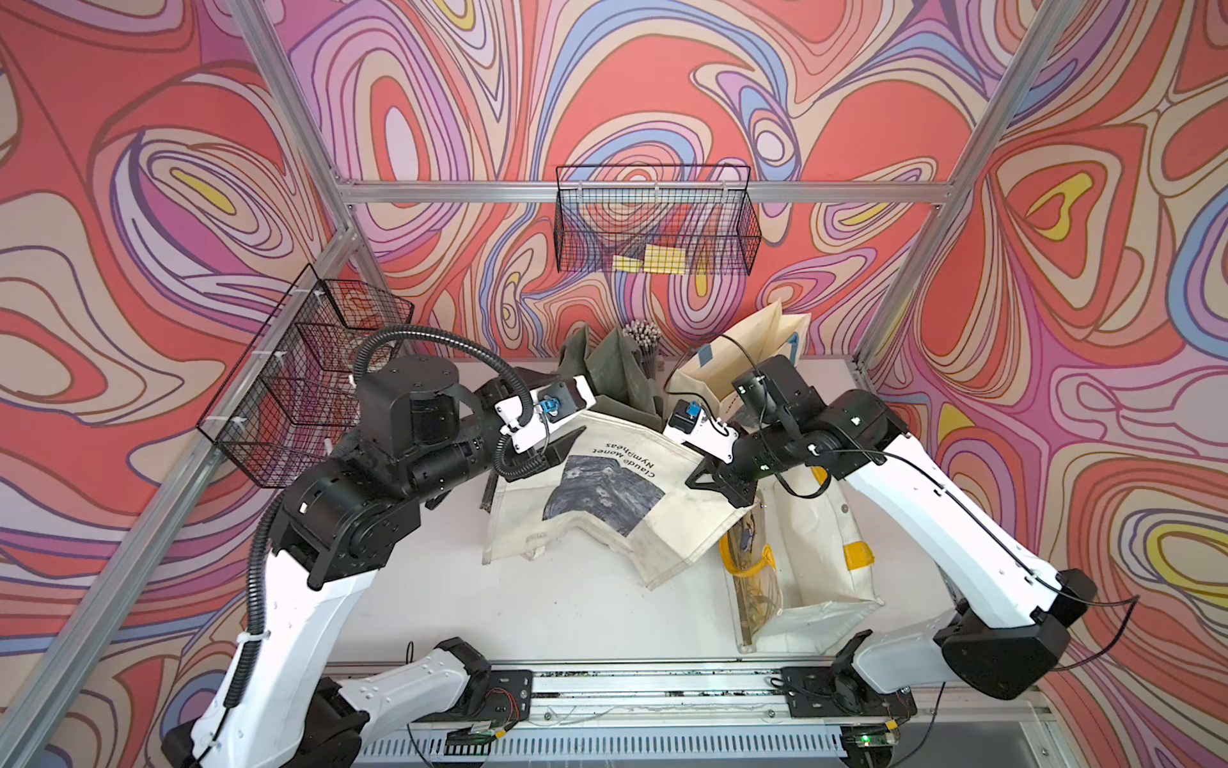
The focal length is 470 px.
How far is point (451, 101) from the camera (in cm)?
81.6
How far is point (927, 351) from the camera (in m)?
1.019
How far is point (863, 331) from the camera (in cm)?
121.2
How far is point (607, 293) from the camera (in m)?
1.129
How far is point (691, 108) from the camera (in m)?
0.835
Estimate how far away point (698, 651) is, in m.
0.801
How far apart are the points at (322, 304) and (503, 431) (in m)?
0.629
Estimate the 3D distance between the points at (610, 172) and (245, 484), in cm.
81.9
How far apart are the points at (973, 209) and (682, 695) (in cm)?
102.7
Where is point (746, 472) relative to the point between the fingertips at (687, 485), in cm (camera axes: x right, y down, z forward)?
5.7, -3.2, -9.7
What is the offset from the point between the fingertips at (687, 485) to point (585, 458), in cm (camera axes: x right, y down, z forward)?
-14.7, -3.8, 0.1
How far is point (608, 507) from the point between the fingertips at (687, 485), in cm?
16.5
